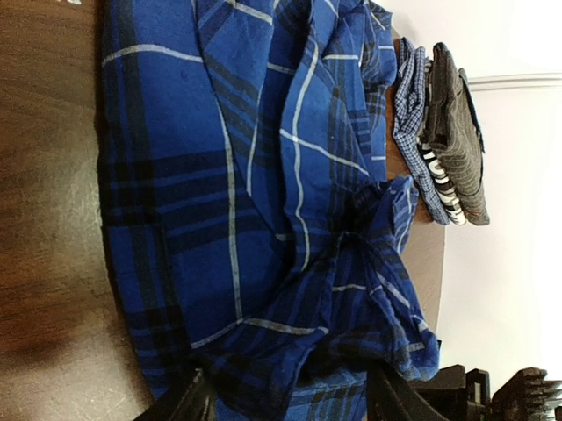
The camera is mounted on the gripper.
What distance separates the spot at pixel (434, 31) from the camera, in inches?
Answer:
About 16.6 inches.
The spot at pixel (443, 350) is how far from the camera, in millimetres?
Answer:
Close to 709 millimetres.
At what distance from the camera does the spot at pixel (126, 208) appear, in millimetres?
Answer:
103 millimetres.
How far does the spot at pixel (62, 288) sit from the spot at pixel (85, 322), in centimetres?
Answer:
It's about 1.7 centimetres.
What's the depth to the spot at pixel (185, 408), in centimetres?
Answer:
Estimated at 6.3 centimetres.
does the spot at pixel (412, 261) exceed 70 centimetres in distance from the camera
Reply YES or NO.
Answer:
NO
